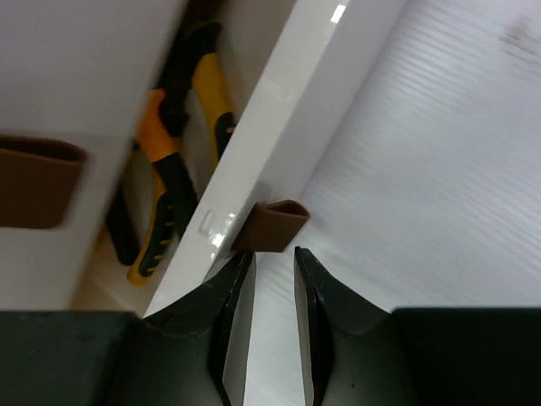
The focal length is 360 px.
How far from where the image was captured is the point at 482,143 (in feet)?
0.492

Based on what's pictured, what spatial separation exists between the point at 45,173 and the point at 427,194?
146 millimetres

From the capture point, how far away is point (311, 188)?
0.179 metres

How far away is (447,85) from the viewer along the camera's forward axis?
0.152m

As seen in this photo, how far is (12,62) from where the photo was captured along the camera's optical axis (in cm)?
7.7

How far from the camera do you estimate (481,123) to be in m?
0.149

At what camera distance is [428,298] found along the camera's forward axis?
16.7cm

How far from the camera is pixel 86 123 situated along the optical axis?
100 millimetres

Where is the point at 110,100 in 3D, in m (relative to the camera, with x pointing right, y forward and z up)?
(-0.046, 0.103, 0.030)

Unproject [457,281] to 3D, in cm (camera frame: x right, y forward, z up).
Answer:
(8.5, 16.1, -3.6)

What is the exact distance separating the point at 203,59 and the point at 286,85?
6.7cm

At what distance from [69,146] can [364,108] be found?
0.123 metres

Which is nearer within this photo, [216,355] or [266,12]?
[216,355]

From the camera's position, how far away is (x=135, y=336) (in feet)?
0.136

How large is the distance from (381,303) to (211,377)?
119 millimetres

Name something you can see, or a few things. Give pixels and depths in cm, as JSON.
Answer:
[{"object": "brown handle", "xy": [274, 222], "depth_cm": 12.9}]

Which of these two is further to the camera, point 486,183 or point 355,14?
point 486,183

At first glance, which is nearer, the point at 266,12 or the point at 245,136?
the point at 245,136
